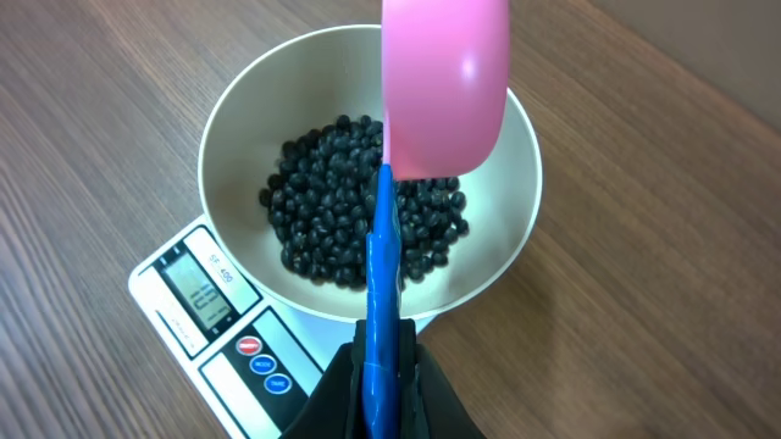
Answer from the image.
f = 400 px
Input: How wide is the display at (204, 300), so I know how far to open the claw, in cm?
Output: 2 cm.
